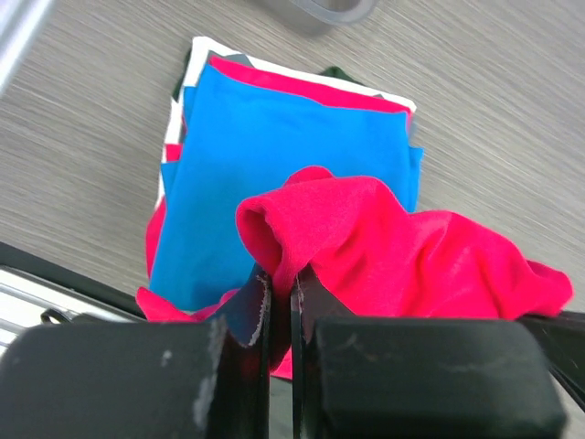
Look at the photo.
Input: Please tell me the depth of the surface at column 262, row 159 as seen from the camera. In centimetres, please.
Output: About 30.8 centimetres.
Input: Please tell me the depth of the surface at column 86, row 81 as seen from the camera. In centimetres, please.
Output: About 34.5 centimetres.
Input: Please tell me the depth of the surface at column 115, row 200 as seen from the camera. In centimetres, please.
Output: About 35.0 centimetres.
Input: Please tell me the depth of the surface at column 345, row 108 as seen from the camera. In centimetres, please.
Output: About 34.2 centimetres.
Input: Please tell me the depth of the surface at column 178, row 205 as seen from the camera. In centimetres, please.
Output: About 27.7 centimetres.
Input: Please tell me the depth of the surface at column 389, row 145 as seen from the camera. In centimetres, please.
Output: About 33.1 centimetres.
